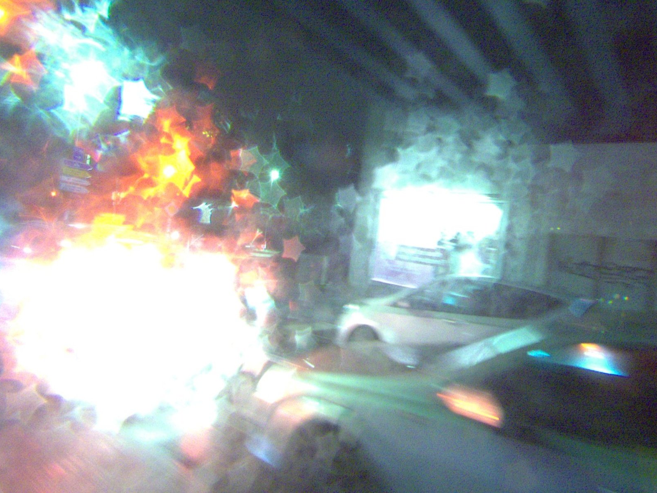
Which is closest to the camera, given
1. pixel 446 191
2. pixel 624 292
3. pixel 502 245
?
pixel 624 292

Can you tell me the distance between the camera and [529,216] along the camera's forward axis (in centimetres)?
1012

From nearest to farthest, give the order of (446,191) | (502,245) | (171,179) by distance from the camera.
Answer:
(502,245) < (446,191) < (171,179)

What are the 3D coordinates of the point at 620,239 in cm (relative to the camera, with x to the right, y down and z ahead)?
(676, -15, 897)

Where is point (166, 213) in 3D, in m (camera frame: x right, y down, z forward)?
(-5.62, -1.12, 14.62)

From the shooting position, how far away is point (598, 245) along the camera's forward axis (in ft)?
30.2

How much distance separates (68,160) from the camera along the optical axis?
2765 centimetres

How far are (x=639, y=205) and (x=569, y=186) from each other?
4.92ft

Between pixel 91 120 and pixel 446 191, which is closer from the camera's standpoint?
pixel 446 191

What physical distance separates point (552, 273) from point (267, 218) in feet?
224

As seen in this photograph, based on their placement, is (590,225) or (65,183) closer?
(590,225)

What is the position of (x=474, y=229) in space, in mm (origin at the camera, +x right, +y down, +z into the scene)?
(3961, -434, 10788)

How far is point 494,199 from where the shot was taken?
10426mm

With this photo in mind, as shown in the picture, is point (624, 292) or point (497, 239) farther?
point (497, 239)

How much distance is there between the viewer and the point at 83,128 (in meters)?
27.9

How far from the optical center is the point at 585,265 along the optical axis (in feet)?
30.5

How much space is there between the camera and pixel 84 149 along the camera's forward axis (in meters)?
28.3

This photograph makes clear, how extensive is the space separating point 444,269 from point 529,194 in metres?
2.88

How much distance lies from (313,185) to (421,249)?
69.2ft

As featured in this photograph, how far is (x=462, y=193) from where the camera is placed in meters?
11.0

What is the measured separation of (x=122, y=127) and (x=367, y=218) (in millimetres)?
23206

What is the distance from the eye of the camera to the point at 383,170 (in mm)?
12624

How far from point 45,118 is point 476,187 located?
27.5 meters
